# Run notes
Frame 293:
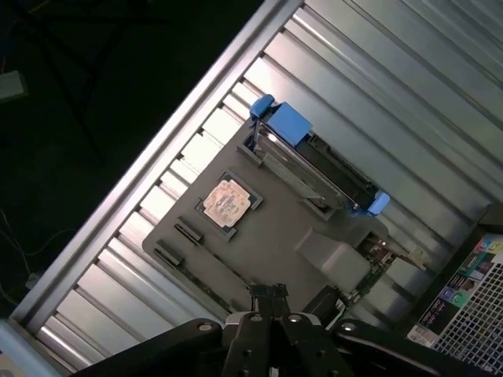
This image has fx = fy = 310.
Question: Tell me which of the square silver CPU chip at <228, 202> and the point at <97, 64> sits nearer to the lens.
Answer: The square silver CPU chip at <228, 202> is closest.

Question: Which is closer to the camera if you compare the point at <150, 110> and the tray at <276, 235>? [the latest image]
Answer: It's the tray at <276, 235>.

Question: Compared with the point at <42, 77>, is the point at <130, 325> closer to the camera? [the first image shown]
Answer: Yes

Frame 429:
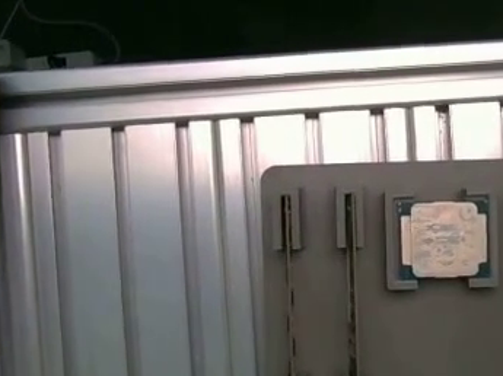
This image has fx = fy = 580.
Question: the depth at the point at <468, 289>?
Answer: Maybe 32.3 cm.

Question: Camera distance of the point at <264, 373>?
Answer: It's about 34.7 cm away.

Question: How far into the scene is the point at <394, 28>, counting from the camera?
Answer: Approximately 117.4 cm.

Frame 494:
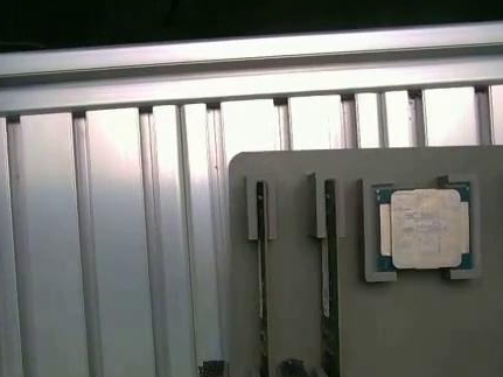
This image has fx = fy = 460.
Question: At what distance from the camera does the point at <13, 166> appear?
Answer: Estimated at 27.0 cm.

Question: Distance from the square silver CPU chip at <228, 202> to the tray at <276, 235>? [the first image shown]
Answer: Roughly 6.9 cm in a straight line.

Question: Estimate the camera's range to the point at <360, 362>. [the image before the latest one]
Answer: Maybe 33.0 cm.

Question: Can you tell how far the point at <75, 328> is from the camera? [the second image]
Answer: Estimated at 36.8 cm.

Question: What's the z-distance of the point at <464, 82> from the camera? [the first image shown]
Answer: Maybe 37.6 cm.

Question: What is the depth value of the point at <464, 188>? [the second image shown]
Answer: Somewhere near 32.6 cm.

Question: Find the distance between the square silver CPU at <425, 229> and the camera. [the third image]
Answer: It's about 25.4 cm away.

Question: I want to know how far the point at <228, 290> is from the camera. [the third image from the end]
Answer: The point at <228, 290> sits about 36.0 cm away.

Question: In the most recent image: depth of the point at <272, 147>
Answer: 27.5 cm from the camera.

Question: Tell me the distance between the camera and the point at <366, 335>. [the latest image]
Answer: The depth is 26.1 cm.

